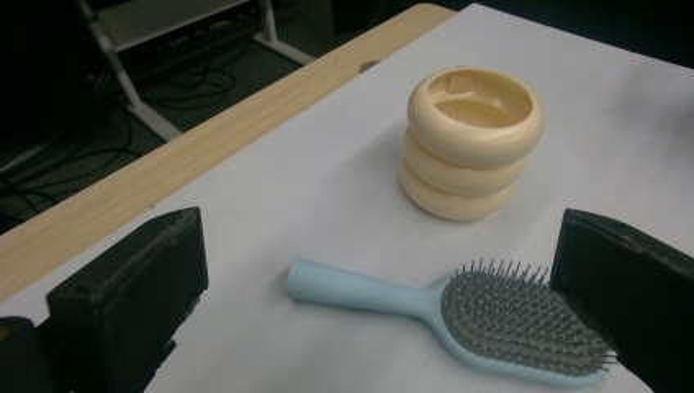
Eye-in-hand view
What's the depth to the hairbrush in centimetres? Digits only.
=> 23.2
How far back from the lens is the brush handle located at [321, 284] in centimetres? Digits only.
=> 25.6
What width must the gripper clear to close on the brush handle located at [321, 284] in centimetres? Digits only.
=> 2.3
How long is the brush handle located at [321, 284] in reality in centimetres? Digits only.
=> 9.7
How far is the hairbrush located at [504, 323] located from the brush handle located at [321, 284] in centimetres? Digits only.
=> 12.6
